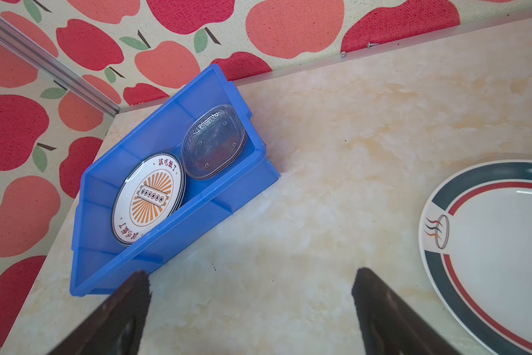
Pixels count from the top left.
If the image were mistakenly rotated a full 360 degrees, which side of centre would the green-rimmed plate at (506, 228) land on, left or right?
A. right
B. left
A
Which direction, right or left, would you tug the green-rimmed plate at (506, 228) to get it farther from the middle of the image?
A. right
B. left
A
